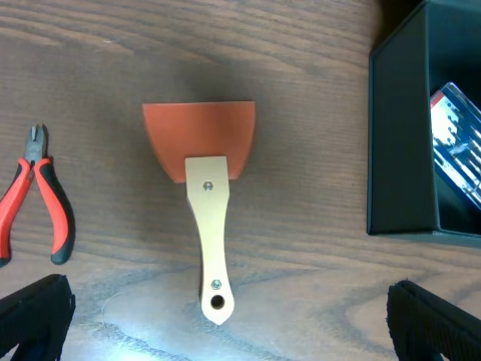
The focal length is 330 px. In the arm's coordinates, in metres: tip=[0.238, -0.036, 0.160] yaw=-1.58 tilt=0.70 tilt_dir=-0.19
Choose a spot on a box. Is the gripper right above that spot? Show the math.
Box: pixel (468, 43)
Going straight down, the gripper lands at: (197, 272)
Offset right in the image ≈ 0.233 m
Offset up in the image ≈ 0.199 m
Image right, in the arm's axes = (cos(yaw), sin(yaw)) = (cos(-1.58), sin(-1.58)) = (-0.009, -1.000)
Image up, in the arm's axes = (-sin(yaw), cos(yaw)) = (1.000, -0.009)
Move = offset right × image right + offset up × image up = 0.233 × (-0.009, -1.000) + 0.199 × (1.000, -0.009) = (0.197, -0.235) m
New position = tip + move = (0.238, -0.036) + (0.197, -0.235) = (0.435, -0.271) m
Distance to move = √(0.197² + (-0.235)²) = 0.307 m
Lined up (within 0.02 m)? 0.307 ≥ 0.02, so no
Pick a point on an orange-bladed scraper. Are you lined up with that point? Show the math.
Orange-bladed scraper: pixel (199, 131)
Going straight down, the gripper lands at: (197, 272)
Offset right in the image ≈ -0.002 m
Offset up in the image ≈ 0.114 m
Image right, in the arm's axes = (cos(yaw), sin(yaw)) = (cos(-1.58), sin(-1.58)) = (-0.009, -1.000)
Image up, in the arm's axes = (-sin(yaw), cos(yaw)) = (1.000, -0.009)
Move = offset right × image right + offset up × image up = -0.002 × (-0.009, -1.000) + 0.114 × (1.000, -0.009) = (0.114, 0.001) m
New position = tip + move = (0.238, -0.036) + (0.114, 0.001) = (0.352, -0.035) m
Distance to move = √(0.114² + 0.001²) = 0.114 m
Lined up (within 0.02 m)? 0.114 ≥ 0.02, so no
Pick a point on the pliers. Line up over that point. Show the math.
Pliers: pixel (34, 160)
Going straight down, the gripper lands at: (197, 272)
Offset right in the image ≈ -0.129 m
Offset up in the image ≈ 0.082 m
Image right, in the arm's axes = (cos(yaw), sin(yaw)) = (cos(-1.58), sin(-1.58)) = (-0.009, -1.000)
Image up, in the arm's axes = (-sin(yaw), cos(yaw)) = (1.000, -0.009)
Move = offset right × image right + offset up × image up = -0.129 × (-0.009, -1.000) + 0.082 × (1.000, -0.009) = (0.083, 0.128) m
New position = tip + move = (0.238, -0.036) + (0.083, 0.128) = (0.321, 0.092) m
Distance to move = √(0.083² + 0.128²) = 0.153 m
Already lined up (within 0.02 m)? 0.153 ≥ 0.02, so no
